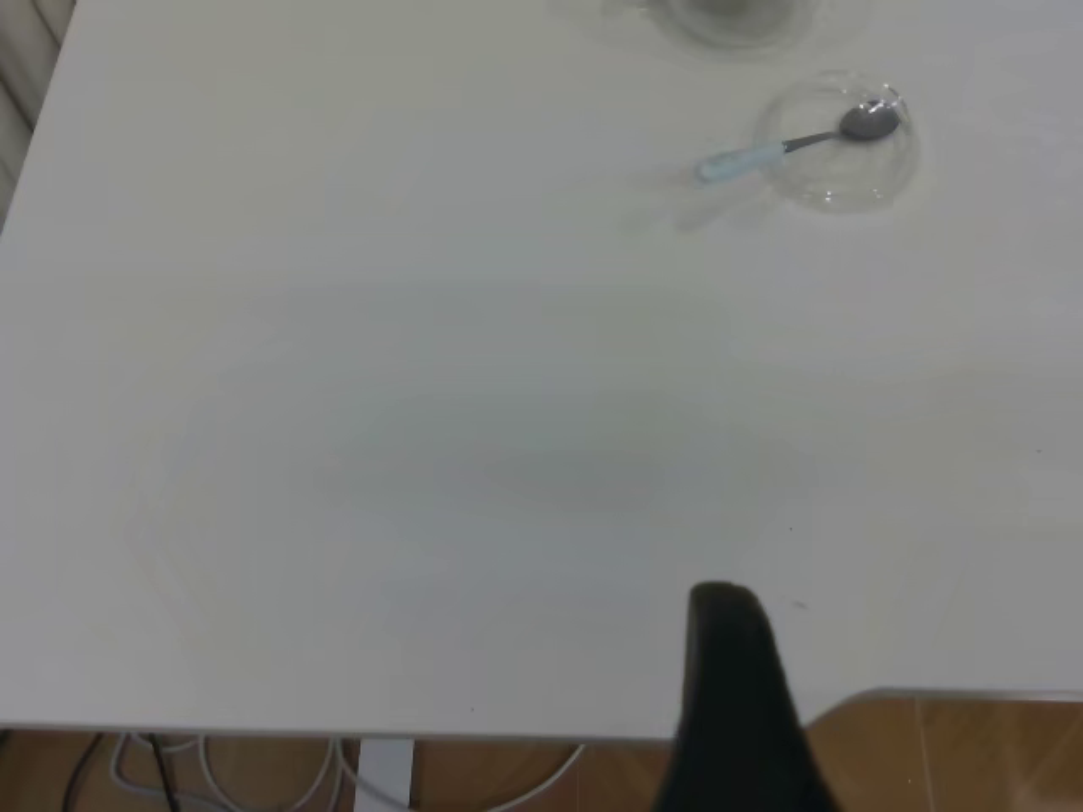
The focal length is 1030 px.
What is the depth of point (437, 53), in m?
0.609
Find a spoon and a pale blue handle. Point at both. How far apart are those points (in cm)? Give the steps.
Spoon: at (874, 119), depth ≈ 58.2 cm
Pale blue handle: at (731, 164), depth ≈ 57.2 cm
Difference in the image plane ≈ 8.5 cm
Depth difference = 58.2 − 57.2 = 1.0 cm
Total distance = √(difference in the image plane² + depth difference²) = √(8.5² + 1.0²) = 8.6 cm
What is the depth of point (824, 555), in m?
0.480
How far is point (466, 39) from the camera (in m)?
0.613
